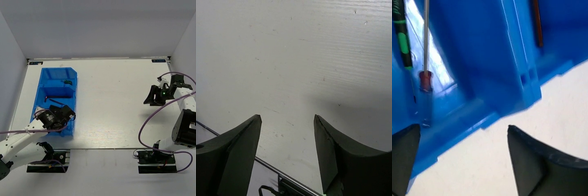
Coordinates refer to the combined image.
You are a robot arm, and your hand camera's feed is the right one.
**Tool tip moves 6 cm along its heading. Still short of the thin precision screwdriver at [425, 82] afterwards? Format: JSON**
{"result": true}

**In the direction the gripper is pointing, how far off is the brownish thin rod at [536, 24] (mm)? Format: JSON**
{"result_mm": 206}

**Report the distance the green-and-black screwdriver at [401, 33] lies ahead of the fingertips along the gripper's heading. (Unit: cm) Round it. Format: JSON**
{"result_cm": 11}

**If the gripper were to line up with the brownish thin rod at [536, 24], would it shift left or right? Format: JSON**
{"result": "right"}

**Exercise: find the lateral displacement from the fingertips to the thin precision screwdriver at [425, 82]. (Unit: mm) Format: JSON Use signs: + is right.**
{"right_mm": -53}

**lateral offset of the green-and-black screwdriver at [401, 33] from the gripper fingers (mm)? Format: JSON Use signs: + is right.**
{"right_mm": -71}

